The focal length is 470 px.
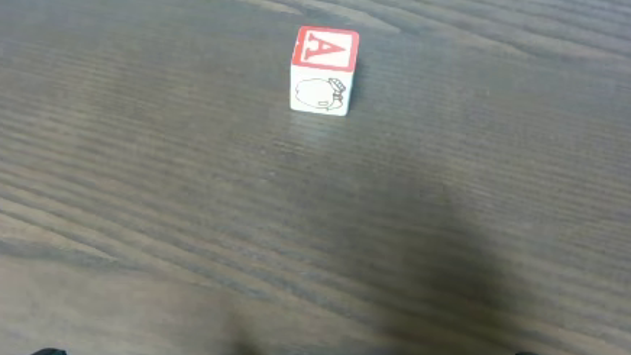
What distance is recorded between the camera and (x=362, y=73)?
26.9cm

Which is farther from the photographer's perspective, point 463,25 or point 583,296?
point 463,25

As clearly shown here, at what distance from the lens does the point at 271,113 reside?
249 millimetres

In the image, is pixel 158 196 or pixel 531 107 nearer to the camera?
pixel 158 196

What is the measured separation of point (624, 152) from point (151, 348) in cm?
24.2

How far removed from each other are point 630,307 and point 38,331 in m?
0.243

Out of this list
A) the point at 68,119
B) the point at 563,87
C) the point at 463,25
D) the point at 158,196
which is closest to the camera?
the point at 158,196

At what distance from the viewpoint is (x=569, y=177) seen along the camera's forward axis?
23.4 cm

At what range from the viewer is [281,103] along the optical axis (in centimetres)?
25.3

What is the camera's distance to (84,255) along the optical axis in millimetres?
198

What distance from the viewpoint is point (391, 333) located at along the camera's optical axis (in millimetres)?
186

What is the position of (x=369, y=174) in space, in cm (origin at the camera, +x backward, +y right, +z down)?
(-22.9, 2.6, -0.1)

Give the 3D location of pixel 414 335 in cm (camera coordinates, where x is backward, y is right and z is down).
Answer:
(-18.7, 3.9, 6.3)

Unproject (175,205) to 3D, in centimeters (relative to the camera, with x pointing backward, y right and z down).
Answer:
(-21.5, -6.5, 1.3)

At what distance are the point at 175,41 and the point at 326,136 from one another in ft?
0.367

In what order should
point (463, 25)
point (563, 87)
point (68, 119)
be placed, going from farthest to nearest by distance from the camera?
point (463, 25) > point (563, 87) > point (68, 119)

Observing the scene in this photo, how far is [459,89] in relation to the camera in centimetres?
26.5

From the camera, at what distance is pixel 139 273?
0.641 ft

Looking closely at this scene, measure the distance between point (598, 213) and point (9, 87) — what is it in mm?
308

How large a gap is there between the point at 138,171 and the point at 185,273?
0.198 feet

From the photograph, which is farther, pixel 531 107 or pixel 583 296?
pixel 531 107

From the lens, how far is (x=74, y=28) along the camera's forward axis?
0.921 feet

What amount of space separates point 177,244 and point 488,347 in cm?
13.6
